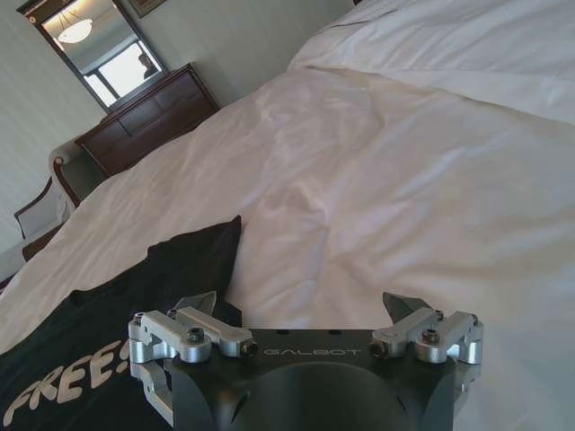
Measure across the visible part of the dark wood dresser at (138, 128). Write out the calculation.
Physical span ≈ 115.6 cm
Opposite edges: (92, 158), (205, 86)
Span in pixels = √((205 - 92)² + (158 - 86)²) = 134 px
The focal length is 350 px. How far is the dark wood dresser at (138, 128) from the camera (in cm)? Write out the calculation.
Distance = focal length × physical span / span in pixels = 350 × 115.6 / 134 = 301.9 cm
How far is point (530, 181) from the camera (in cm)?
28.3
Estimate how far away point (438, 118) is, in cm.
44.1
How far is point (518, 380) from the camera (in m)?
0.191
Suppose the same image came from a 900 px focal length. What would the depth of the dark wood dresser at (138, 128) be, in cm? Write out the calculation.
Distance = focal length × physical span / span in pixels = 900 × 115.6 / 134 = 776.4 cm
